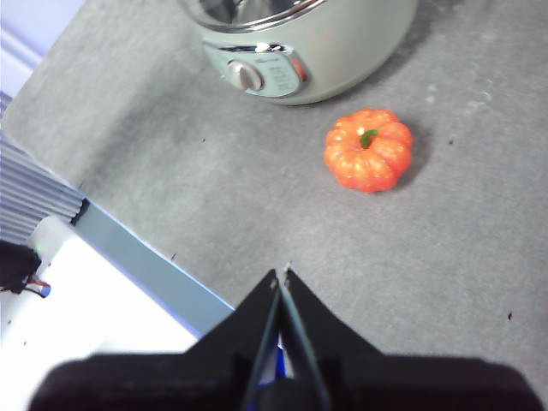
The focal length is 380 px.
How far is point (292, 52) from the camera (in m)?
0.364
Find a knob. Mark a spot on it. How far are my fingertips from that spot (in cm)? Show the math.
Where the fingertips would meet: at (280, 278), depth ≈ 13.4 cm
Knob: at (244, 76), depth ≈ 39.5 cm
Ahead = object depth - fingertip depth = 39.5 - 13.4 = 26.1 cm
Right of the fingertips ≈ -3.7 cm
Down from the fingertips ≈ -15.6 cm
Distance = √(ahead² + right² + down²) = √(26.1² + (-3.7)² + (-15.6)²) = 30.6 cm
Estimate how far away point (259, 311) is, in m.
0.097
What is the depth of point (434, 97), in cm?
40.5
